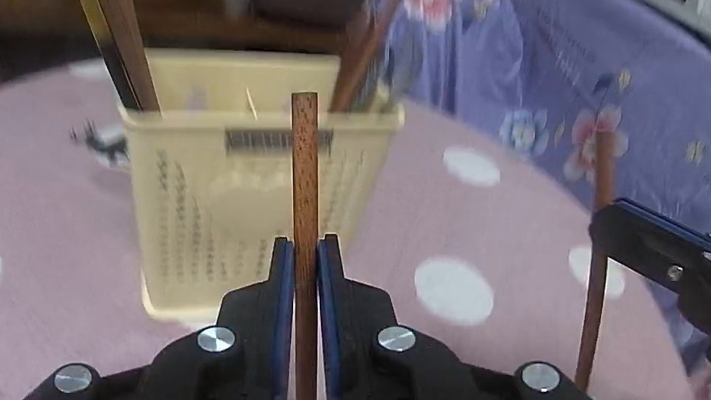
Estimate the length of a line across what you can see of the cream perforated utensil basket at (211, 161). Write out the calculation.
Real size ≈ 13.0 cm
Edges: (133, 188), (385, 157)
Apparent size = √((385 − 133)² + (188 − 157)²) = 254 px
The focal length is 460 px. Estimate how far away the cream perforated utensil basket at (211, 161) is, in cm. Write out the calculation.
Depth = focal length × real size ÷ apparent size = 460 × 13.0 ÷ 254 = 23.5 cm
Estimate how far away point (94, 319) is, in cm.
26.2
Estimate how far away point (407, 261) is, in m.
0.364
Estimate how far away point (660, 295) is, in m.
0.544
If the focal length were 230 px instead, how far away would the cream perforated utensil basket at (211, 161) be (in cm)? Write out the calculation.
Depth = focal length × real size ÷ apparent size = 230 × 13.0 ÷ 254 = 11.8 cm
